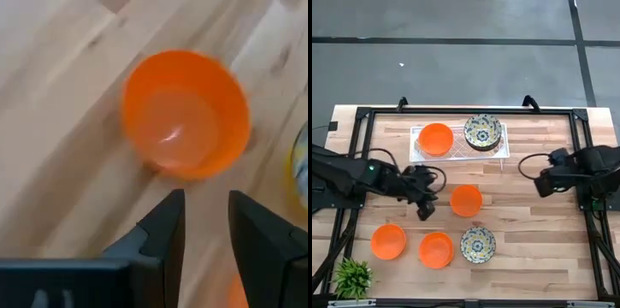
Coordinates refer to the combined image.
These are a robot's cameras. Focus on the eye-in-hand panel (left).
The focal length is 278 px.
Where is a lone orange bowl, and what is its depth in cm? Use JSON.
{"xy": [184, 124], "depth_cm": 28.6}
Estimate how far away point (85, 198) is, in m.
0.246
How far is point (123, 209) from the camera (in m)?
0.254
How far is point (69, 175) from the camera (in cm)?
24.6
